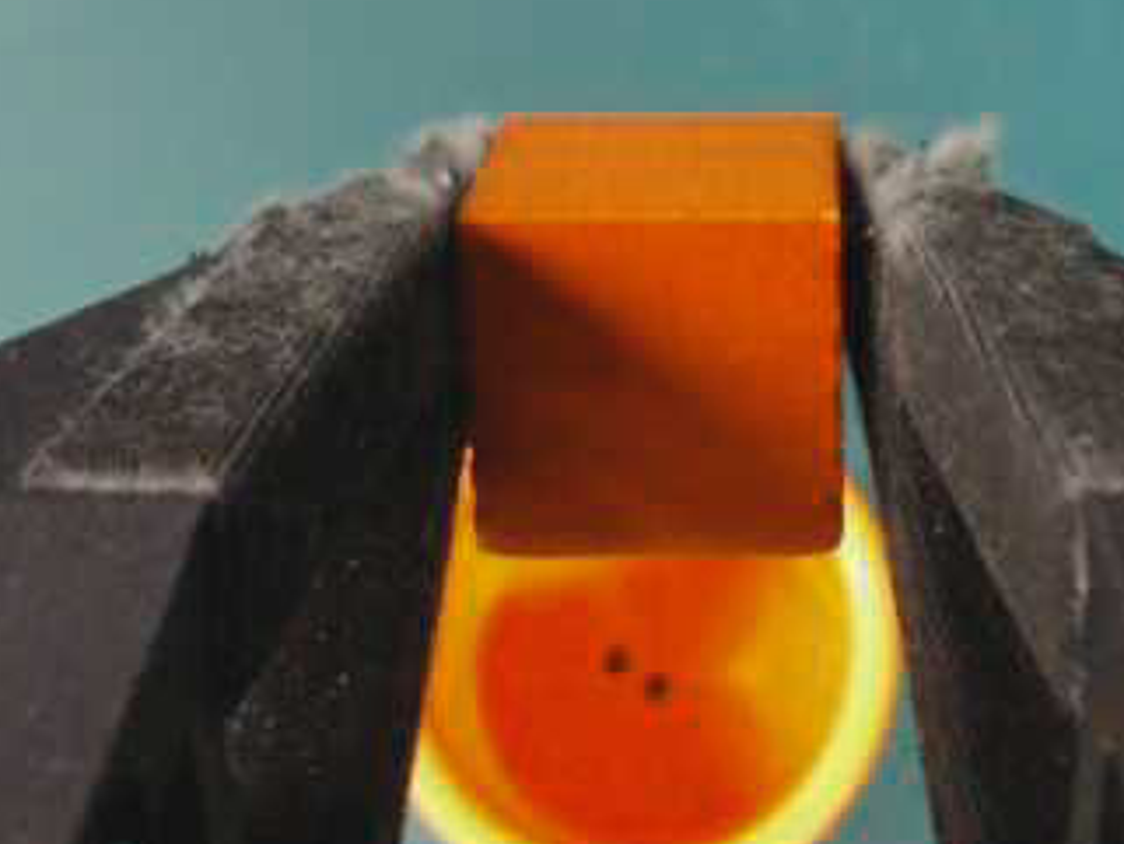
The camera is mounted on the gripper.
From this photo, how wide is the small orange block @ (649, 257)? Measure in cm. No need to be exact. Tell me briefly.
The span of the small orange block @ (649, 257) from edge to edge is 2cm.
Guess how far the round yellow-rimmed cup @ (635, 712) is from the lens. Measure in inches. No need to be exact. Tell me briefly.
The distance between the lens and the round yellow-rimmed cup @ (635, 712) is 11in.
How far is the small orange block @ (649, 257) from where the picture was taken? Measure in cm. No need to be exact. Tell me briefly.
The small orange block @ (649, 257) appears at a camera distance of 12cm.
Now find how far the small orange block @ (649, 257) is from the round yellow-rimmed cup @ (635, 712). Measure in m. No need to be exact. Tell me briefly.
The distance of the round yellow-rimmed cup @ (635, 712) from the small orange block @ (649, 257) is about 0.18m.
